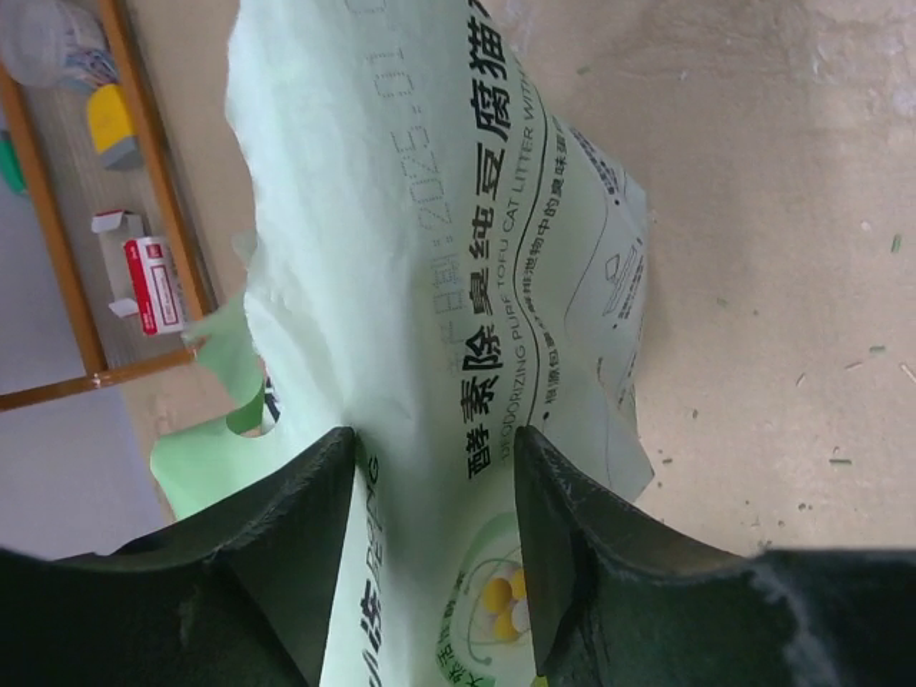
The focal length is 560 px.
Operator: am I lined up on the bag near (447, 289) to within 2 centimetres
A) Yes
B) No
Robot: B
